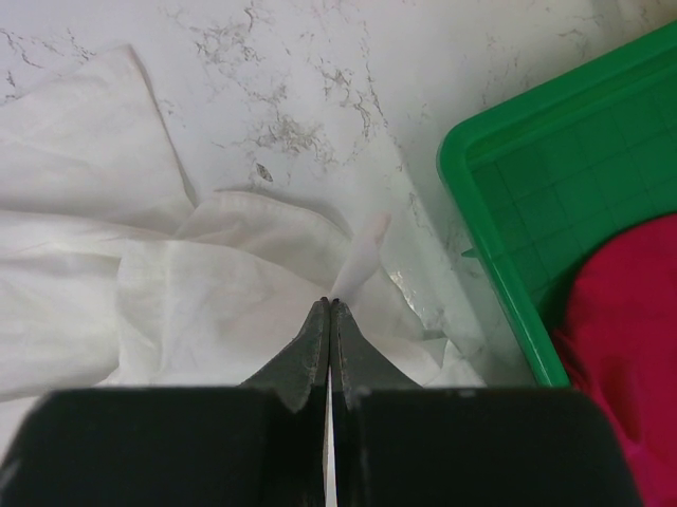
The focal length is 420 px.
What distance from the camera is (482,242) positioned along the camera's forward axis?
190mm

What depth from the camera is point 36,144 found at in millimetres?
254

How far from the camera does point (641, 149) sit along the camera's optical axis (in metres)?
0.24

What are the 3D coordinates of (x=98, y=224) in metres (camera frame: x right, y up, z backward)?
(-0.136, 0.017, -0.236)

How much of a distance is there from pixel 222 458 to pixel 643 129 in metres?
0.30

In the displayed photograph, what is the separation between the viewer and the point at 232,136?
9.92 inches

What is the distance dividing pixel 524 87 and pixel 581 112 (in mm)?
36

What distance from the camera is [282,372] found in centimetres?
8.5

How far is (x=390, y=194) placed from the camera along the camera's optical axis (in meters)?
0.25

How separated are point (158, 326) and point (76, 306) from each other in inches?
2.59

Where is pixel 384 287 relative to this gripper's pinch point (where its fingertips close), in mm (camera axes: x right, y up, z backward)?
(31, 1, -98)

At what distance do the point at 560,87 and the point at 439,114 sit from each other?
7.5 centimetres

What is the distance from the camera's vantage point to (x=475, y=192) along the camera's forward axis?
0.619 feet

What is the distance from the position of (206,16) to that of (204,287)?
166 mm

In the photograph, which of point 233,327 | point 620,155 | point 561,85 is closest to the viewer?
point 561,85

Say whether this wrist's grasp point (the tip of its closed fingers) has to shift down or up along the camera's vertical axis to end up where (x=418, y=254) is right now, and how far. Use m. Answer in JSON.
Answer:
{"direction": "up", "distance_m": 0.021}

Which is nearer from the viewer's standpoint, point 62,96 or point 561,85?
point 561,85

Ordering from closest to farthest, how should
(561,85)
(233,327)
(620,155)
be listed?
(561,85) → (233,327) → (620,155)

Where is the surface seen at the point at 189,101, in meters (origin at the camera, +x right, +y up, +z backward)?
(-0.090, 0.094, -0.252)

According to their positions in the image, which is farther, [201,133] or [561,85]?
[201,133]

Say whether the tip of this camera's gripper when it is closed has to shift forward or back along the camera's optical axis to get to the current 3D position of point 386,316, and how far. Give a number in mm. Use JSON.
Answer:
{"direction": "forward", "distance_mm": 98}

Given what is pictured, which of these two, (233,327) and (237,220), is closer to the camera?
(233,327)

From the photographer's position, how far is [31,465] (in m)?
0.03

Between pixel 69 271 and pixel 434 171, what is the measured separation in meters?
0.23

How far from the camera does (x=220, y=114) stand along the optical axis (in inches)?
9.91

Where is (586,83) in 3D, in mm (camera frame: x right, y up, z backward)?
(114, 78, -186)

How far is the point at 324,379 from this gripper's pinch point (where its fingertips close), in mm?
67
